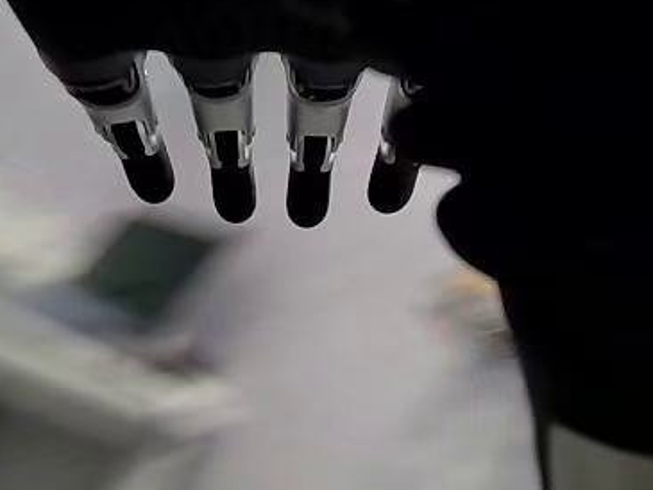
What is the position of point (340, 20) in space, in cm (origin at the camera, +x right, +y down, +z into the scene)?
(0.2, -2.7, 6.9)

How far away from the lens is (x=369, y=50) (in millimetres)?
73

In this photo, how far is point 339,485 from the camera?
2.296 feet

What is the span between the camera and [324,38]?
2.86 inches

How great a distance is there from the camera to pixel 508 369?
2.195 ft

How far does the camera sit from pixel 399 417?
2.321 feet

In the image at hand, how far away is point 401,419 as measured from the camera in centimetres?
70.4

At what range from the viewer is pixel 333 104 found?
17.3 centimetres

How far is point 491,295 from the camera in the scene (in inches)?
28.99

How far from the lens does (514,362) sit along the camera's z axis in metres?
0.670
